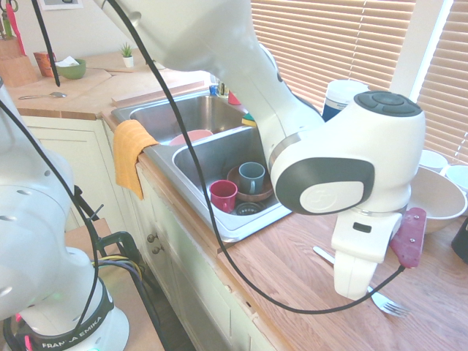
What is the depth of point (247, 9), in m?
0.24
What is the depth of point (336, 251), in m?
0.38
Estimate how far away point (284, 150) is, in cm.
33.6
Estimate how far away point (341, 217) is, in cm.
38.2
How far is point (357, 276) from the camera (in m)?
0.36
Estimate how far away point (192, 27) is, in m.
0.21
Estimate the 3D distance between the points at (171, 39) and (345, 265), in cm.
32.6
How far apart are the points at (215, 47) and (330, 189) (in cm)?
18.6
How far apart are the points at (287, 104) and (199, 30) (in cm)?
20.0
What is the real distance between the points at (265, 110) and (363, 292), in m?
0.27
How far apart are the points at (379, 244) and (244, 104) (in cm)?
24.2
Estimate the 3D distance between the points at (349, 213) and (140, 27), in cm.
31.9
